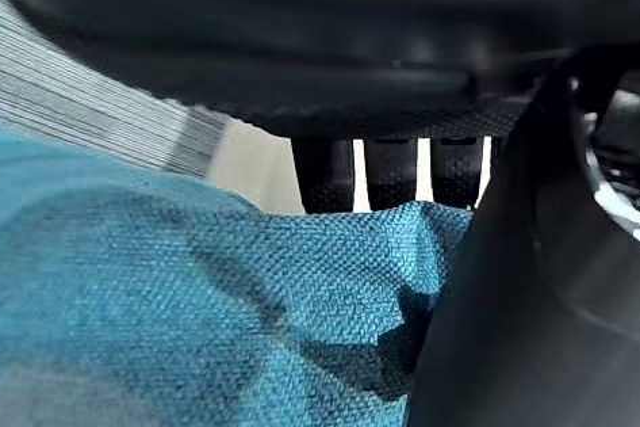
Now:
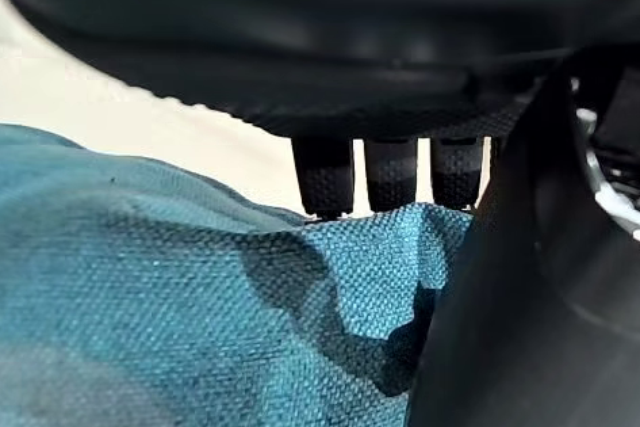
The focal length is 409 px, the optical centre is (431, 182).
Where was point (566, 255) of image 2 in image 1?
on the gripper
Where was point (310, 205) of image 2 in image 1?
on the gripper
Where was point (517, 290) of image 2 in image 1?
on the gripper
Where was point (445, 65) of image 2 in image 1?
on the gripper
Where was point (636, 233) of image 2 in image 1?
on the gripper
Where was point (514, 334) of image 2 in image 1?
on the gripper
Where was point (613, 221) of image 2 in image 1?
on the gripper
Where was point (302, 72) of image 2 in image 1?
on the gripper
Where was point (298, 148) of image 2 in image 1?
on the gripper
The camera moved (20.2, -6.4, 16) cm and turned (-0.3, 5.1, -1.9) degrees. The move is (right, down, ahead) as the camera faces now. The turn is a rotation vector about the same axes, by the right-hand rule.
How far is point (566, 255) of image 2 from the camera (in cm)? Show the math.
Same point in image 1: it moves with the camera, so can't triangulate
Depth by eye ≈ 6.9 cm
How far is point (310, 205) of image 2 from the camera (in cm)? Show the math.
Same point in image 1: it moves with the camera, so can't triangulate
Depth by eye ≈ 11.2 cm
